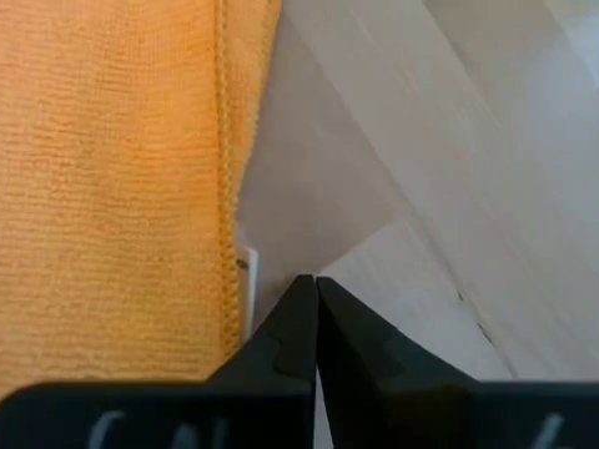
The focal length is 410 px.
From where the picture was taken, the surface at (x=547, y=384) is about 3.5 centimetres away.
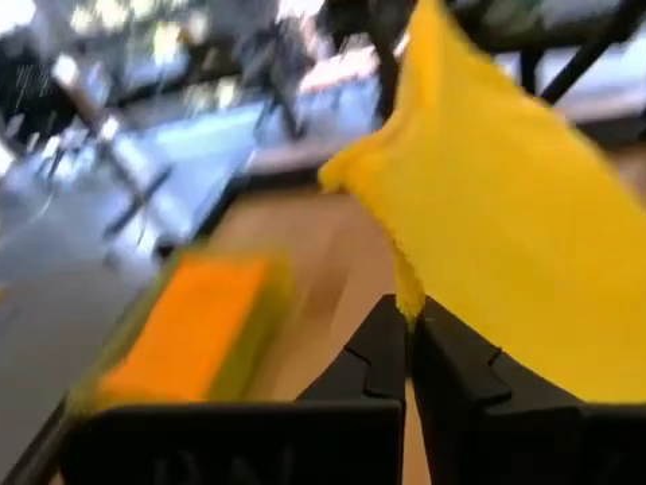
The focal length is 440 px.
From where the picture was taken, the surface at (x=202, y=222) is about 82.4 centimetres away.
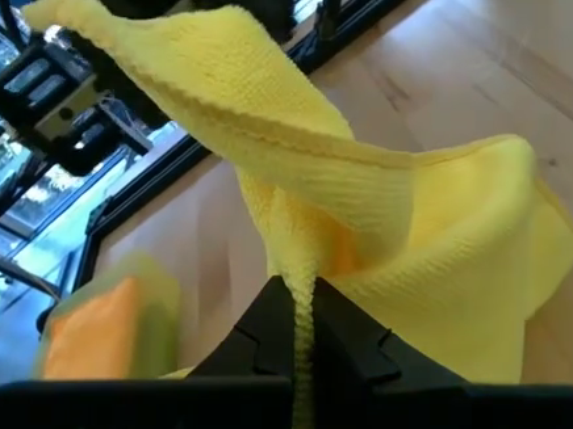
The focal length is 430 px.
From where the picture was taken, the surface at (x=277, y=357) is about 6.4 centimetres away.
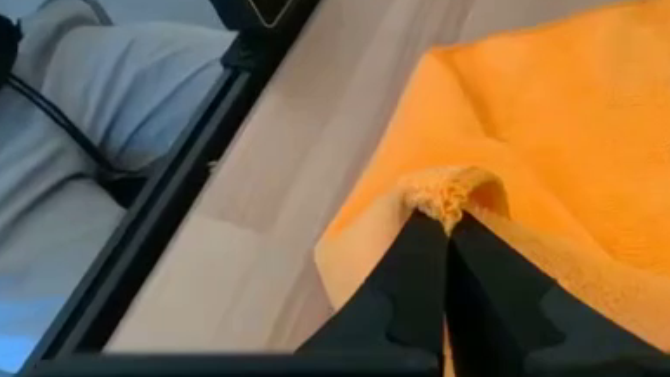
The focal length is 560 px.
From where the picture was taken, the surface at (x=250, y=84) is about 31.7 centimetres away.
